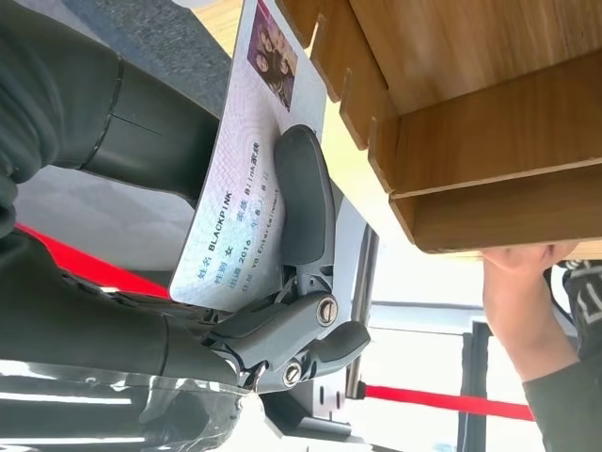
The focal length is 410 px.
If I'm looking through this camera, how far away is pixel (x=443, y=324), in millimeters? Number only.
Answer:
3177
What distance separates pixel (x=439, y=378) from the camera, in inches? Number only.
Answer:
125.1
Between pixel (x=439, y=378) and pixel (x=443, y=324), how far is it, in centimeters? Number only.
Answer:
42.7
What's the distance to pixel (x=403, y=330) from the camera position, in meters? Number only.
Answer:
3.413
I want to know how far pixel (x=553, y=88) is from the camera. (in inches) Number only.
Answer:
6.4
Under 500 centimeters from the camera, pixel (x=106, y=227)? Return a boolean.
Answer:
True
